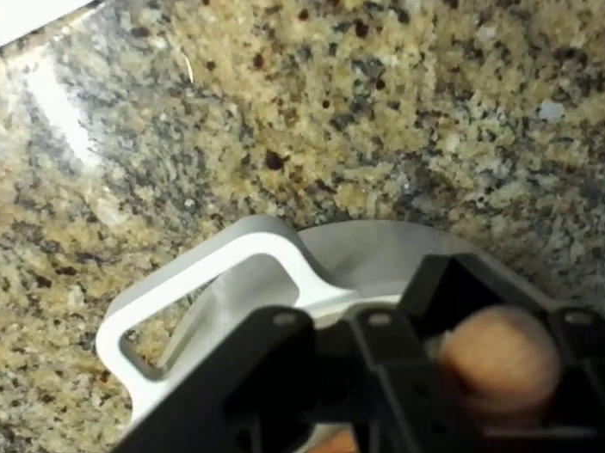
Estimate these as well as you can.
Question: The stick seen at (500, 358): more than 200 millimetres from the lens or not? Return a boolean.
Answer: False

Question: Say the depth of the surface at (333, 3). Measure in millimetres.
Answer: Roughly 279 millimetres.

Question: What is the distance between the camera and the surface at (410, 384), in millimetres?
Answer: 99 millimetres, roughly.

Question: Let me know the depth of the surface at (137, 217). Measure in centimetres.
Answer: Roughly 31.2 centimetres.

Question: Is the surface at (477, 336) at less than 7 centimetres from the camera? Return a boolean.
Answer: False

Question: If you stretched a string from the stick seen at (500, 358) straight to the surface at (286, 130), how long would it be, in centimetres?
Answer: 20.6 centimetres

